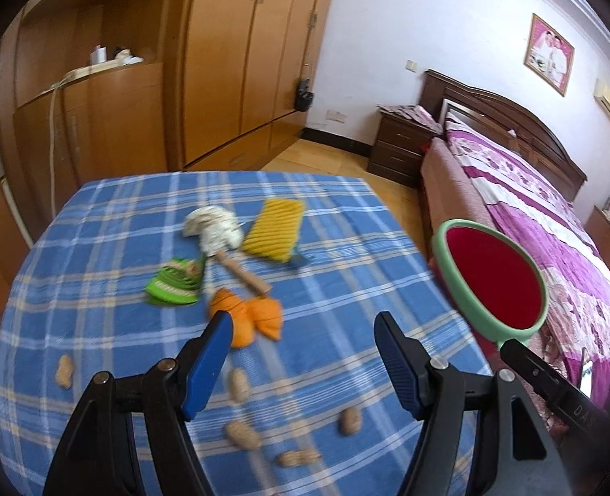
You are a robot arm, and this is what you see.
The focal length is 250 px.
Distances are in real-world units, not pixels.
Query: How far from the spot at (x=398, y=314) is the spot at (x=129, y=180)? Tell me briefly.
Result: Best guess: 46.2 centimetres.
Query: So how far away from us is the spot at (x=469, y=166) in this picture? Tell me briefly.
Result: Roughly 111.0 centimetres from the viewpoint.
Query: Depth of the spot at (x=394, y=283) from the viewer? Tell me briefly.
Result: Roughly 28.3 centimetres.
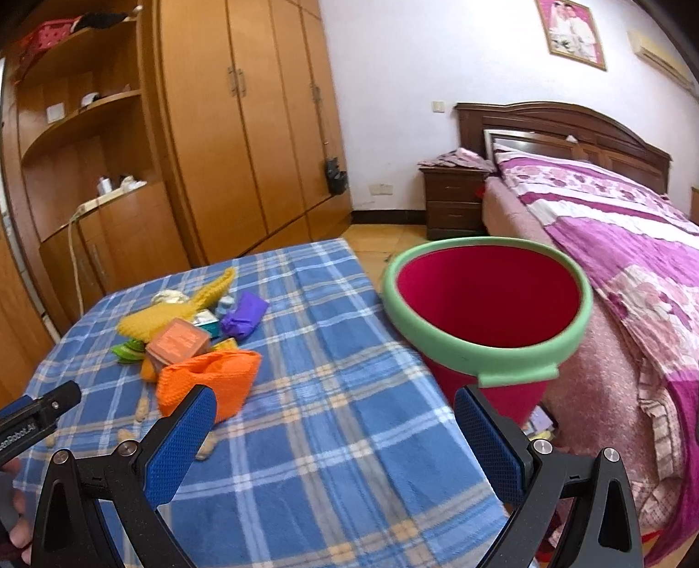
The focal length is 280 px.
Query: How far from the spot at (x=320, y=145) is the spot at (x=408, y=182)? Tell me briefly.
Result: Best guess: 76.1 centimetres.
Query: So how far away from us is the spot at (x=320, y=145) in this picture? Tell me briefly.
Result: Roughly 171.4 centimetres from the viewpoint.
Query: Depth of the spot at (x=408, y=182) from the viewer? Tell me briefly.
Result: Roughly 209.6 centimetres.
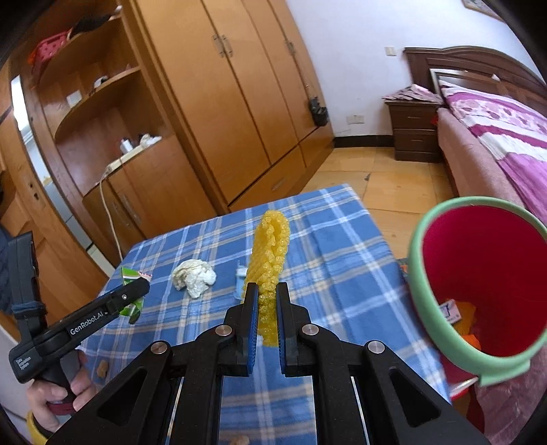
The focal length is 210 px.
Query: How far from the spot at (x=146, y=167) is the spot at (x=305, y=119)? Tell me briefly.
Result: Best guess: 124.1 centimetres.
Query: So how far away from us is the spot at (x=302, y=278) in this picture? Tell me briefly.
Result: Roughly 25.4 centimetres from the viewpoint.
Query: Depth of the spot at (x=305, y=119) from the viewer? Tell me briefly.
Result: Roughly 145.3 centimetres.
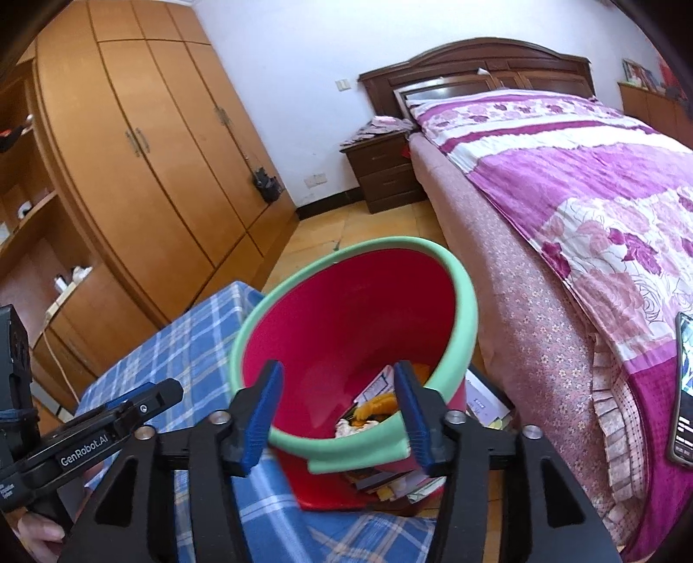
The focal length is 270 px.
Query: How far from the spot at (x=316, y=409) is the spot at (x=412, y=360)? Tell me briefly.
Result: Best guess: 16.7 centimetres.
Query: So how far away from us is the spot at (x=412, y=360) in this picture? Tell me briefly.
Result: Roughly 40.8 centimetres from the viewpoint.
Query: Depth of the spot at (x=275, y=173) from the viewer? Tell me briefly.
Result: Roughly 195.0 centimetres.
